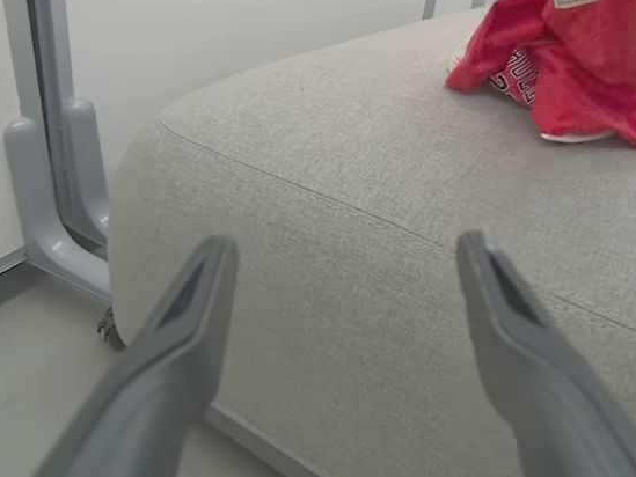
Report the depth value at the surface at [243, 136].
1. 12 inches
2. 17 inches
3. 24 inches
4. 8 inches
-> 2.
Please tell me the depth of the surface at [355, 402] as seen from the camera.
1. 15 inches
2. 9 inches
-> 1.
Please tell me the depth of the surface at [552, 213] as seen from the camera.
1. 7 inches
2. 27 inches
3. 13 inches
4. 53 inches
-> 3.
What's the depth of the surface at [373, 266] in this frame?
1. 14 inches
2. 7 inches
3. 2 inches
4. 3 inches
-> 1.
